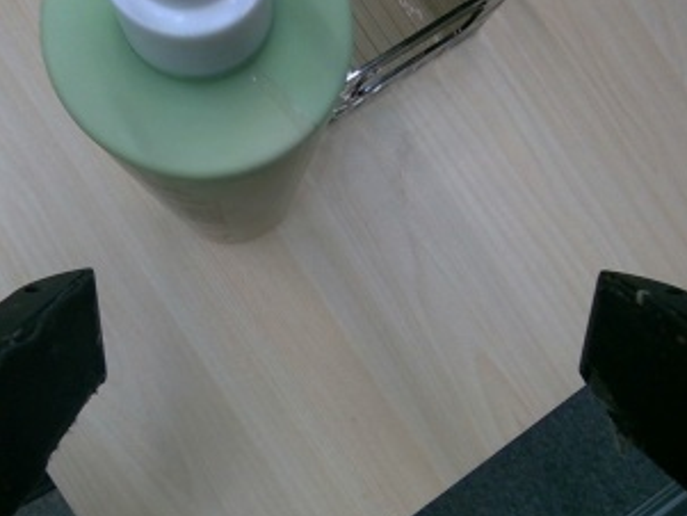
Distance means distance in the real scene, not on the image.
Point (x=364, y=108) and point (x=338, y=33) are 200 mm apart.
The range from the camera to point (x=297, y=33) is 118 mm.
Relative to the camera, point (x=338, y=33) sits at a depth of 121 mm.
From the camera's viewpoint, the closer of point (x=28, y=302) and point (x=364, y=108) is point (x=28, y=302).
